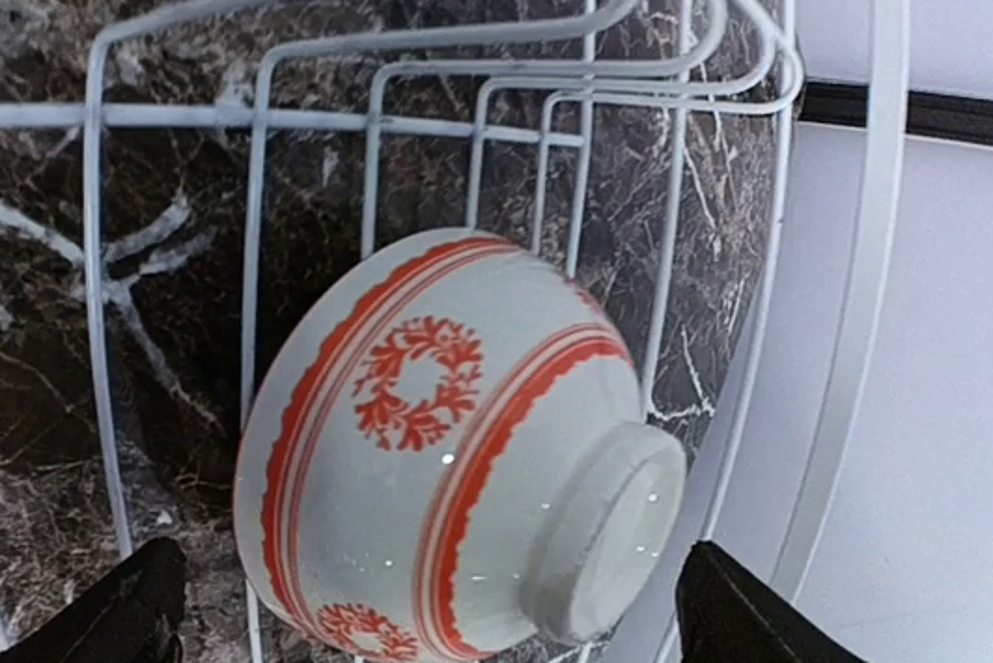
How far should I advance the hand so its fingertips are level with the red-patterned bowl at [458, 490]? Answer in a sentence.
Counting only the direction the gripper points, the red-patterned bowl at [458, 490] is ahead of the jaw tips by 17 mm.
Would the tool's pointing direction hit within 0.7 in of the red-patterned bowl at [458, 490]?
yes
